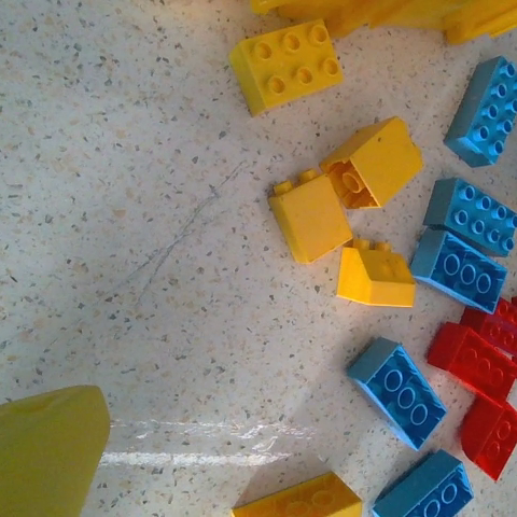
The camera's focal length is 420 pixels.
If the yellow lego at <290, 64> and the blue brick at <386, 372> were swept rightward together in the camera's view, which of the blue brick at <386, 372> or the yellow lego at <290, 64> would be at the back, liable to be bumped from behind?
A: the yellow lego
B: the blue brick
=> A
If this photo were printed and then turned round through a half circle, which side would the blue brick at <386, 372> be on, left or right?
A: right
B: left
=> B
